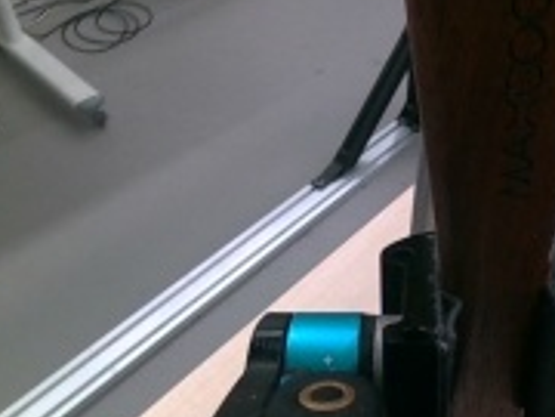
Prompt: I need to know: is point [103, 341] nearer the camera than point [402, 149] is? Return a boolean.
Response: true

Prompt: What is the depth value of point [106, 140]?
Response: 1.68m

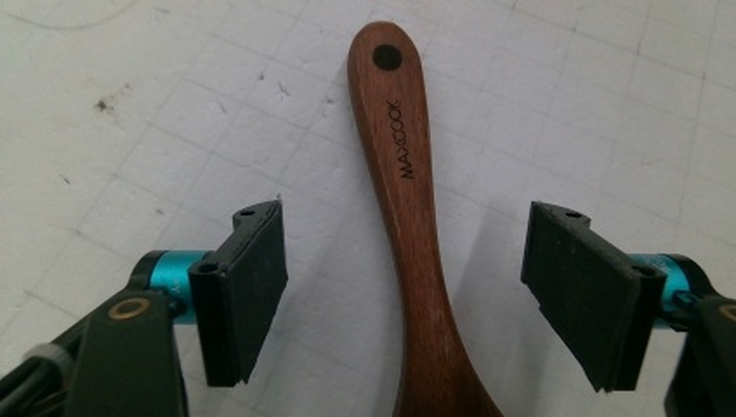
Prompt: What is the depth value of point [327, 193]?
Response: 0.12m

